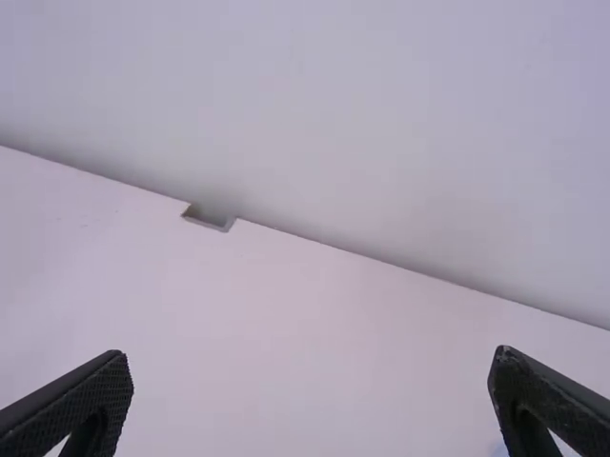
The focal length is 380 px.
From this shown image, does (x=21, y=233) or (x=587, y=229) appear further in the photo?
(x=21, y=233)

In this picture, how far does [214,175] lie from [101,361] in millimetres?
419

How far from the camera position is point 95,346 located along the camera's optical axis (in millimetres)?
342

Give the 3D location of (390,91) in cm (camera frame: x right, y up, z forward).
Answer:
(7.9, 13.3, 35.0)

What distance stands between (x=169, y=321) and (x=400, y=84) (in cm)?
31.9

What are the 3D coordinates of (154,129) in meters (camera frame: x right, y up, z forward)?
(-0.187, 0.128, 0.461)

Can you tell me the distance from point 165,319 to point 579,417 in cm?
36.5

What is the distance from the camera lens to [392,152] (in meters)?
0.392

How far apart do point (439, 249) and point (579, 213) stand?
0.482 ft

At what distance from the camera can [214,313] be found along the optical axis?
1.263ft

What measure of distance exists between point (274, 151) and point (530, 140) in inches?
10.23

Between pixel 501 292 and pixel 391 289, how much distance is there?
0.154m

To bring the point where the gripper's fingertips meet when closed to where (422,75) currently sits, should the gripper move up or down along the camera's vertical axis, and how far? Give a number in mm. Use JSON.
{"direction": "up", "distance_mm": 176}

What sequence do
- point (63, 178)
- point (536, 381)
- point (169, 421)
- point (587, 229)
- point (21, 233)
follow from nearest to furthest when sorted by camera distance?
point (536, 381) → point (169, 421) → point (587, 229) → point (21, 233) → point (63, 178)

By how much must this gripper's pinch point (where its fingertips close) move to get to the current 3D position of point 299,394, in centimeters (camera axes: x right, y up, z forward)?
(-0.7, -11.2, 24.4)

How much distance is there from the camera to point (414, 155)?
1.268 ft

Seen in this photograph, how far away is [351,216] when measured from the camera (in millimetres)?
464

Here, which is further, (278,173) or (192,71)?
(278,173)

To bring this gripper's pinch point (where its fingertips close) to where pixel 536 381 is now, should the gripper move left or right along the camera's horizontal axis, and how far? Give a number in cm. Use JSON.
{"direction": "right", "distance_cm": 4.6}

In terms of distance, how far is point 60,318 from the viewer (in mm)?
356

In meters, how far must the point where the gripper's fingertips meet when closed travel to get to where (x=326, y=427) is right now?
0.265

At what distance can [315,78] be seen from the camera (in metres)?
0.362

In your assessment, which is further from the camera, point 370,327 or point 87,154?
point 87,154

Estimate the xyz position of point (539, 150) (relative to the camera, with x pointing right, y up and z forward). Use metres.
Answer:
(0.219, 0.077, 0.347)

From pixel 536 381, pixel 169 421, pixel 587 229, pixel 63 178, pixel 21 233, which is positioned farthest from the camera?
pixel 63 178

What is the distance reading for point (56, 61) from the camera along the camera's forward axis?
1.423 feet

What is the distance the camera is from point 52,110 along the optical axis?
0.488 metres
